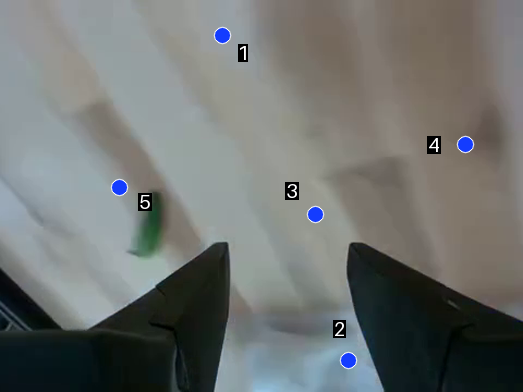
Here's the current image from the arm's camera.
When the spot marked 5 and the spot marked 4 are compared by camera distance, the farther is the spot marked 5.
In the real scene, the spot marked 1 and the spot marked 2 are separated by 23 cm, point to point.
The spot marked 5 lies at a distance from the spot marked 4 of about 20 cm.
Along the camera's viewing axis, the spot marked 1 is 16 cm out.
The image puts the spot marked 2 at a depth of 26 cm.
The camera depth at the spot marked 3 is 20 cm.
